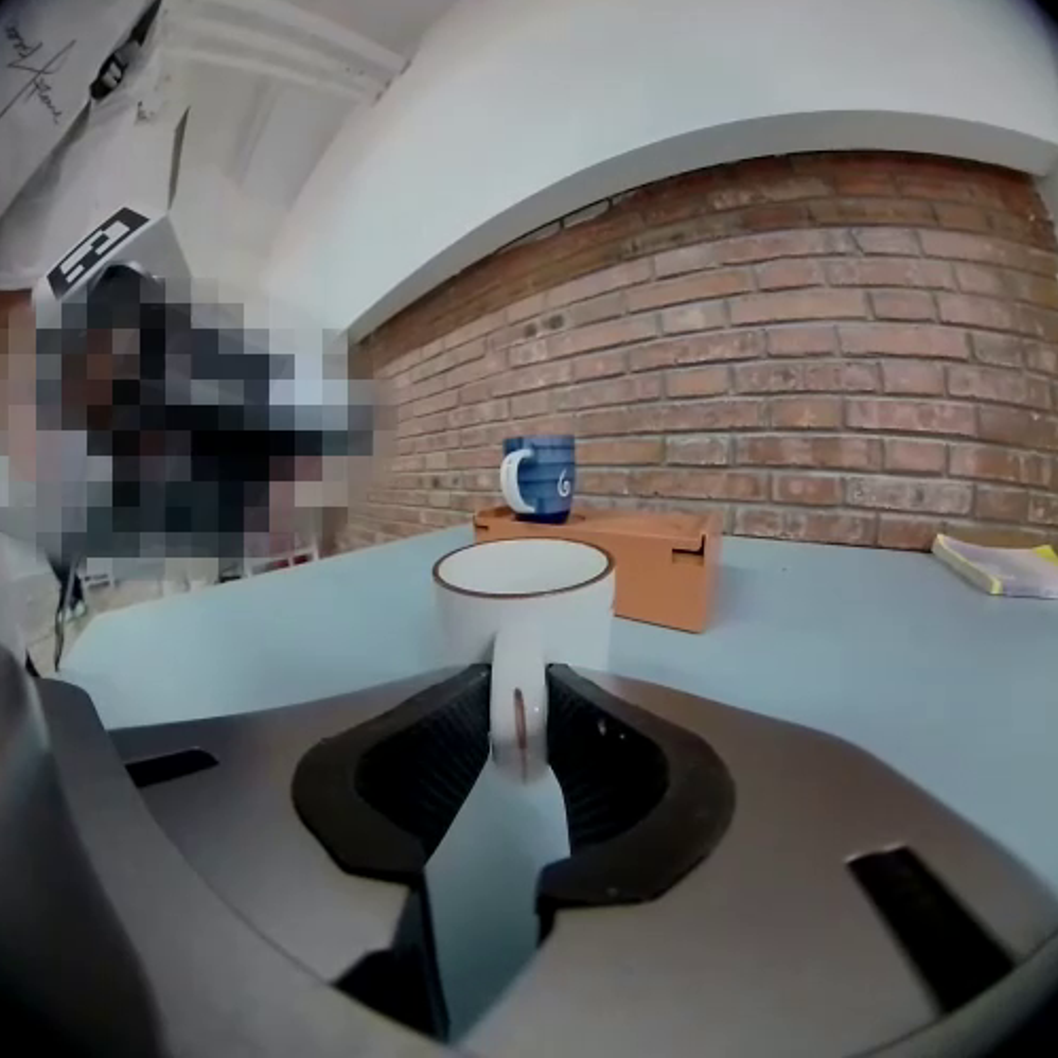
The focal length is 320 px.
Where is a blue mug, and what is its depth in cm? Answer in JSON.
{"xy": [541, 478], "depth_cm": 30.7}
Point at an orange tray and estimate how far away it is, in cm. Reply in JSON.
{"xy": [643, 552], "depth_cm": 24.0}
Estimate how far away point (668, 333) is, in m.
0.49
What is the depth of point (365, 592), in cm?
35.0
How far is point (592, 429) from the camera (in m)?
0.62
